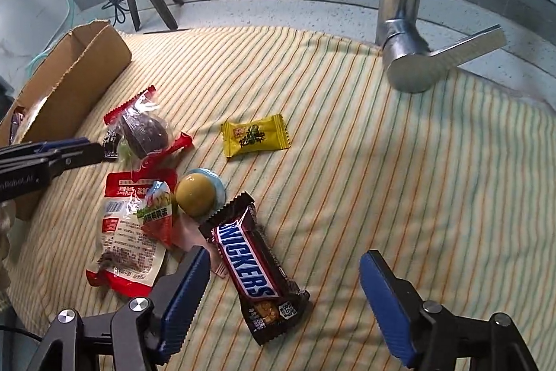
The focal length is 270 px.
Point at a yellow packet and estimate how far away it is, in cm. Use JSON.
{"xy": [267, 133], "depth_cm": 19.0}
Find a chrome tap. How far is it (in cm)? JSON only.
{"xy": [413, 68], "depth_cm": 16.6}
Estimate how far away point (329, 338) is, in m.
0.14
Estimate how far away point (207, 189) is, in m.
0.17
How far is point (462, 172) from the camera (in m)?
0.16
